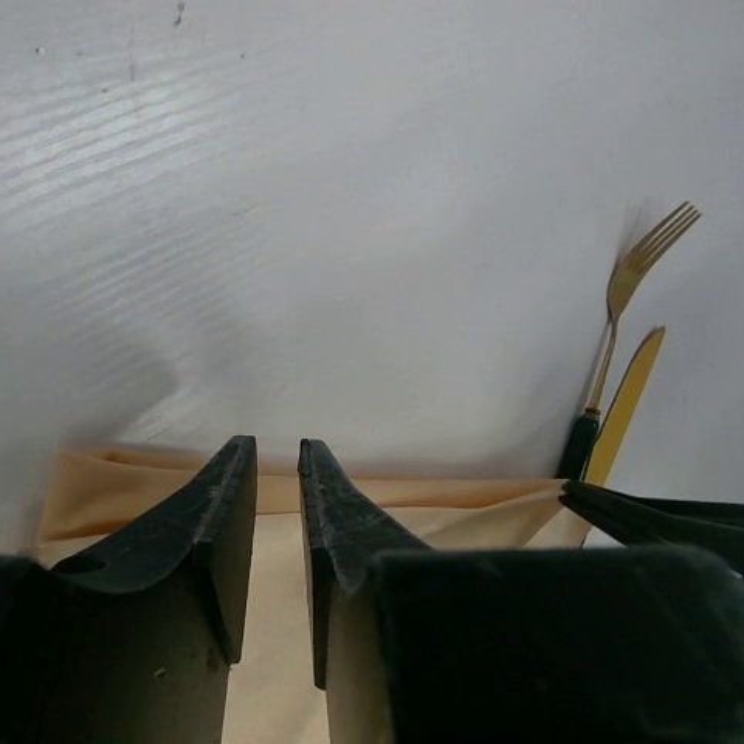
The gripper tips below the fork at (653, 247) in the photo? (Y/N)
Y.
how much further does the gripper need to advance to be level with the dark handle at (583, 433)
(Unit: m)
0.087 meters or so.
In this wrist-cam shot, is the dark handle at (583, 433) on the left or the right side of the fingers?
My answer: right.
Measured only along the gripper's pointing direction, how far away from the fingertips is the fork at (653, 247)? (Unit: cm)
15.5 centimeters forward.
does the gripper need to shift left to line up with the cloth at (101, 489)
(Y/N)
Y.
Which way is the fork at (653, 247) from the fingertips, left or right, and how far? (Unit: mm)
Close to 180 millimeters to the right.
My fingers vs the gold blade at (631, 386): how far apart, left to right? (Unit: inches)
Looks like 7.3 inches to the right.
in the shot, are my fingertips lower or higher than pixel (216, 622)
In the shot, the fingertips appear higher than pixel (216, 622).
